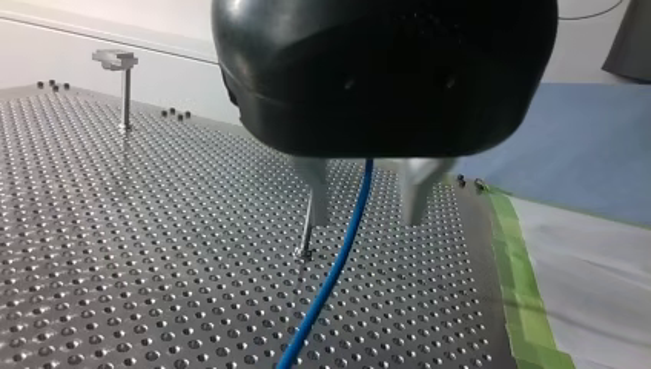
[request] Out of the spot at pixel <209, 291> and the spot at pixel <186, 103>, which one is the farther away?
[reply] the spot at pixel <186, 103>
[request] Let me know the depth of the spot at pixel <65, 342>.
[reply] 0.30 m
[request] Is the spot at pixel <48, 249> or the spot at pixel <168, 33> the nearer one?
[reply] the spot at pixel <48, 249>
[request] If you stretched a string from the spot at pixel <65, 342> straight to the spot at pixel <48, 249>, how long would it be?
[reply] 0.12 m
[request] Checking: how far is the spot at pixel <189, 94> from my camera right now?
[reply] 1.33 m
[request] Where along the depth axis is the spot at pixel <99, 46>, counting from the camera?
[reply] 1.33 m
